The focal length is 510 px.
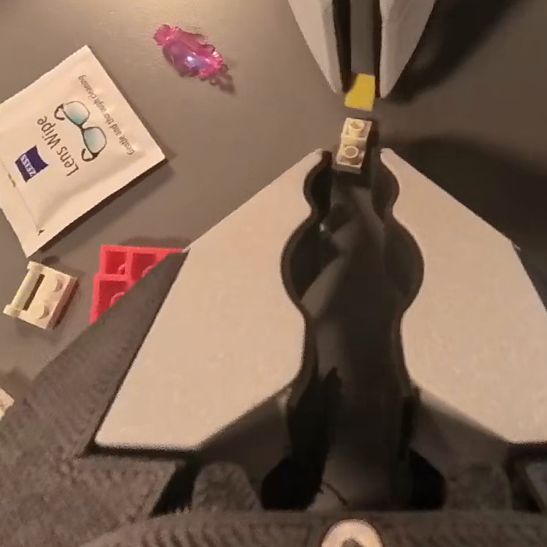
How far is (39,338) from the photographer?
0.165 m

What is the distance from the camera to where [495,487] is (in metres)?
0.059

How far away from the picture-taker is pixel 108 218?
0.167m

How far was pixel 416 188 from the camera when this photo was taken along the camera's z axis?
4.32 inches

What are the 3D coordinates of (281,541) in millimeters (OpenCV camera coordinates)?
(2, 26, 55)

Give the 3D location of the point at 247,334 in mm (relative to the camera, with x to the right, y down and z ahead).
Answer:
(-3, 9, 82)

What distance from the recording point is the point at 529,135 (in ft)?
0.449

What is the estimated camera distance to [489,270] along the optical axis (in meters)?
0.087

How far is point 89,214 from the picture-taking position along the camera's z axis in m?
0.169

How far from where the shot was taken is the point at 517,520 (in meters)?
0.053

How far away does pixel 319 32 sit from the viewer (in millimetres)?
124
